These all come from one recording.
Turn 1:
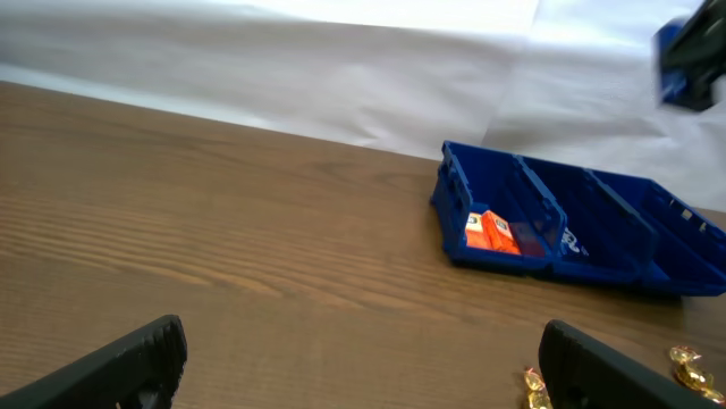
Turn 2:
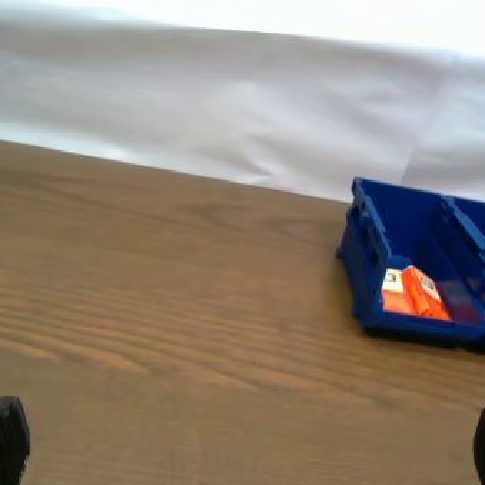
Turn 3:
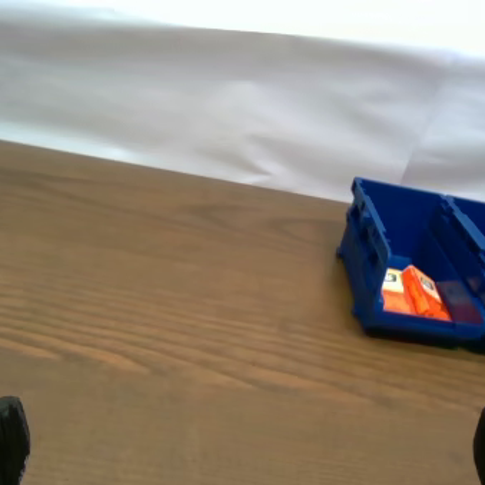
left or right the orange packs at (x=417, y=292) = right
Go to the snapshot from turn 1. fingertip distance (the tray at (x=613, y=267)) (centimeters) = 42.4
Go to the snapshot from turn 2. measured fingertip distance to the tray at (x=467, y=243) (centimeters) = 38.0
